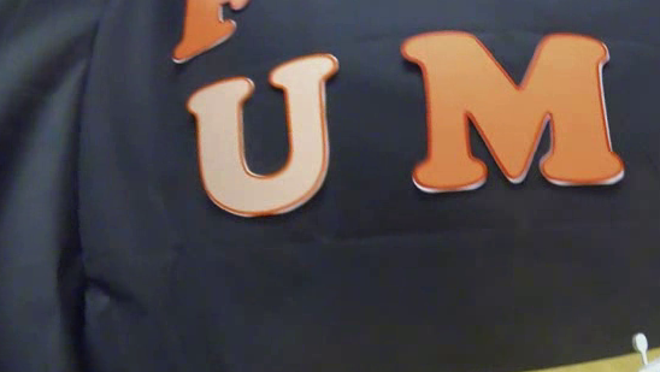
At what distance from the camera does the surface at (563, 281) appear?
Approx. 44.8 centimetres.
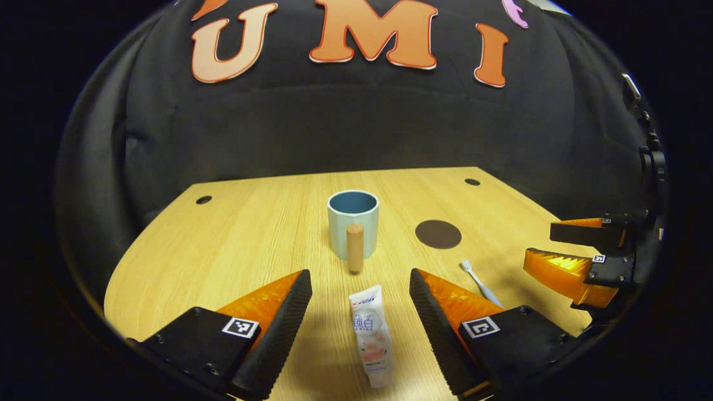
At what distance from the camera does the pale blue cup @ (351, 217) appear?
Approx. 25.5 centimetres.
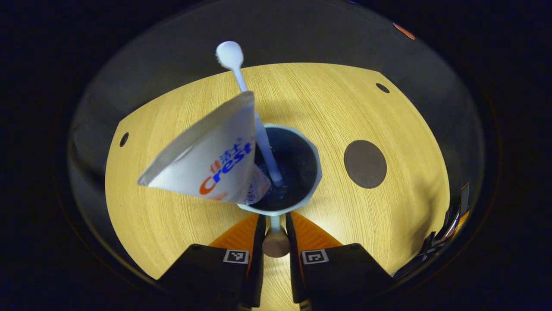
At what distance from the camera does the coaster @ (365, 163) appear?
Approx. 23.2 centimetres.
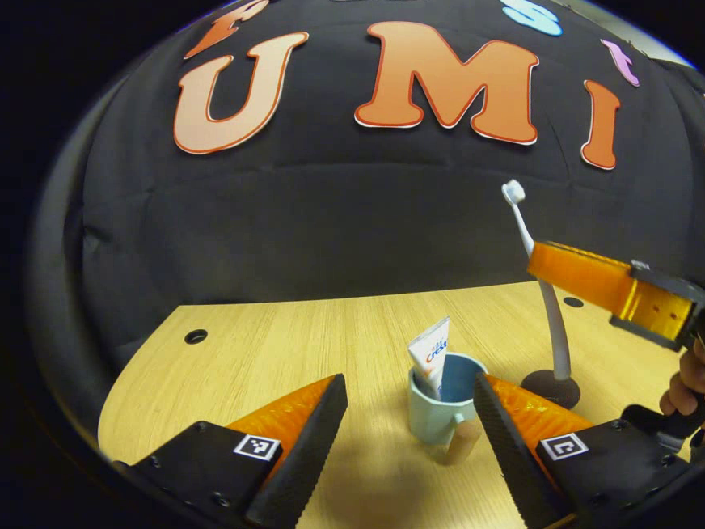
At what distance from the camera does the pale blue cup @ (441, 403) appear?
Approx. 18.7 centimetres.
